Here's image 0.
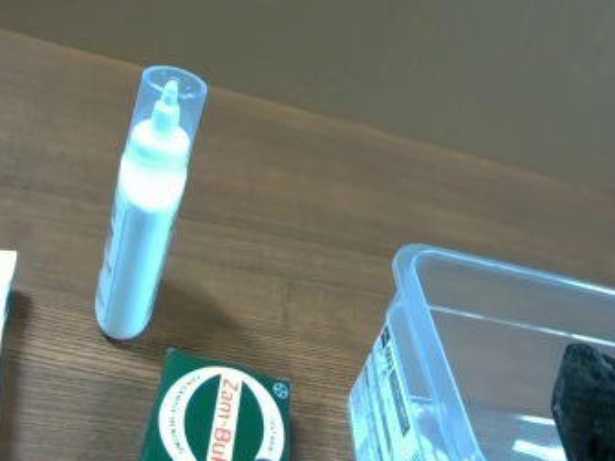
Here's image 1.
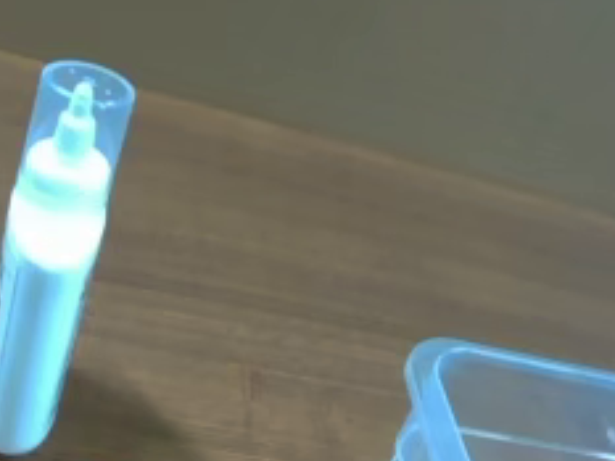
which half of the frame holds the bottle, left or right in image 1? left
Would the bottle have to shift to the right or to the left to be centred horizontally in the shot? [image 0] right
